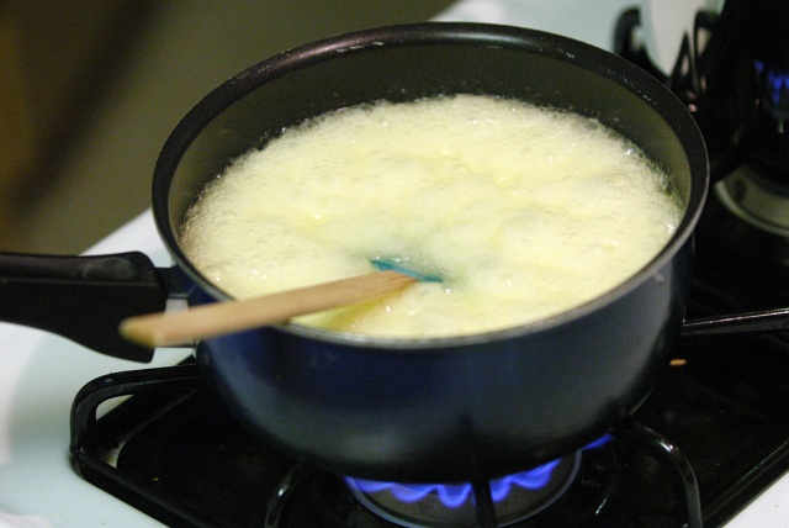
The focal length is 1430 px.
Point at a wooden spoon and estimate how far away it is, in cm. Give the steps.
Location: (257, 310)
Edge pixels: (121, 334), (417, 278)
Size in pixels = √((417 - 121)² + (334 - 278)²) = 301 px
Actual size ≈ 9.7 cm
Distance from the camera = focal length × actual size / size in pixels = 1430 × 9.7 / 301 = 46.1 cm
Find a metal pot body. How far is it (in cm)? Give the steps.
Location: (443, 375)
Edge pixels: (232, 79), (609, 427)
Size in pixels = √((609 - 232)² + (427 - 79)²) = 513 px
Actual size ≈ 18.0 cm
Distance from the camera = focal length × actual size / size in pixels = 1430 × 18.0 / 513 = 50.2 cm
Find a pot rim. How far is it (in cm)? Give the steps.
Location: (444, 37)
Edge pixels: (158, 160), (705, 151)
Size in pixels = √((705 - 158)² + (160 - 151)²) = 547 px
Actual size ≈ 22.2 cm
Distance from the camera = focal length × actual size / size in pixels = 1430 × 22.2 / 547 = 58.0 cm
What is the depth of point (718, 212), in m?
0.700
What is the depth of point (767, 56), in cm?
63.3
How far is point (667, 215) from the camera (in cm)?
58.2
